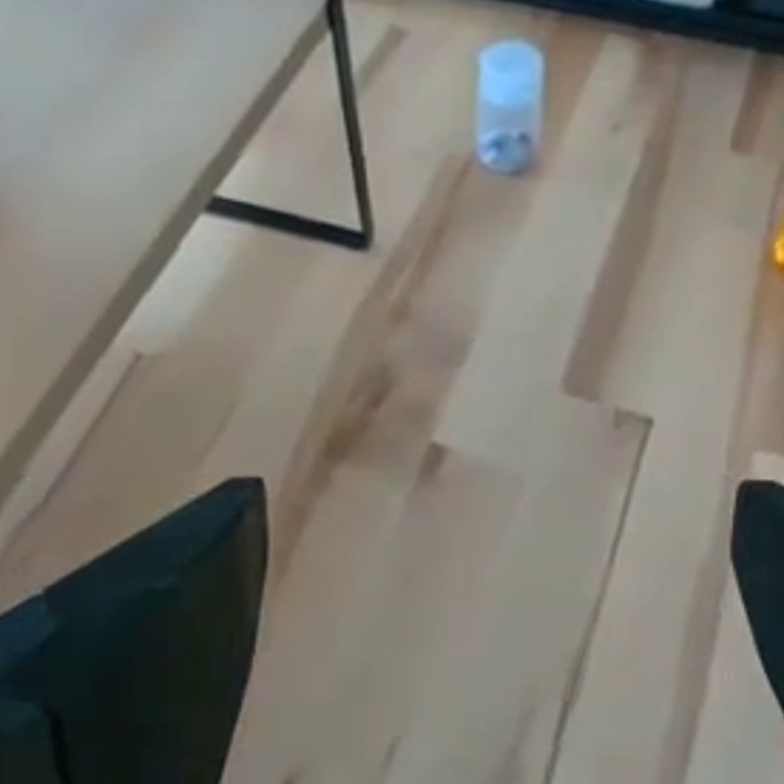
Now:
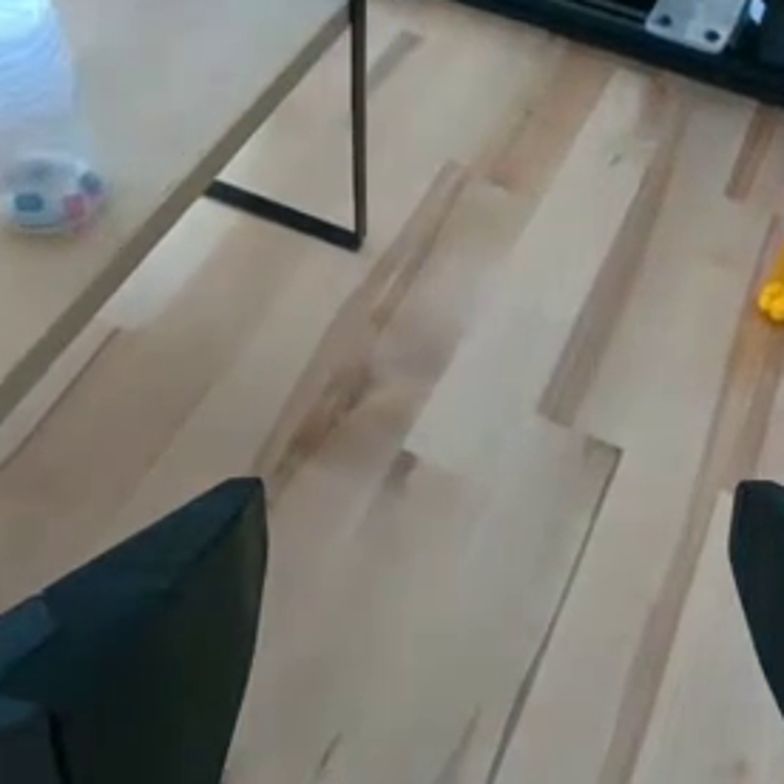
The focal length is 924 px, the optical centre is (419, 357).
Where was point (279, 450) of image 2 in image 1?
[310, 456]
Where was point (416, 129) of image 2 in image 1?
[412, 122]
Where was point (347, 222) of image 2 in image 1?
[353, 223]
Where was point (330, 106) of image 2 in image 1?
[324, 110]
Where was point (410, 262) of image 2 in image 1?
[421, 256]
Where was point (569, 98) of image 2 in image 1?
[562, 71]
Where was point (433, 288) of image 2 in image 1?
[445, 278]
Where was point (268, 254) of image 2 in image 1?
[278, 263]
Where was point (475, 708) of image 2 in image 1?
[531, 691]
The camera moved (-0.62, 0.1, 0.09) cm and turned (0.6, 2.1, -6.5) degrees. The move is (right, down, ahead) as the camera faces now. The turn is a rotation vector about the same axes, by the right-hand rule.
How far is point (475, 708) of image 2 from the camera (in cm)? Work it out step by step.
Match in image 1: (531, 691)
Lens distortion: small
Without the rotation = (531, 691) rotated by (-0.6, -2.1, 6.5) degrees = (458, 710)
Parallax in x = 458 − 475 = -17 px
Pixels from centre = 458 − 419 = 39 px
Depth = (focal length × move right − pixels from centre × move ahead) ÷ parallax = (924 × (-0.62) − 39 × 0.09) ÷ (-17) = (-572.88 − 3.51) ÷ (-17) = -576.39 ÷ (-17) = 33.9 cm
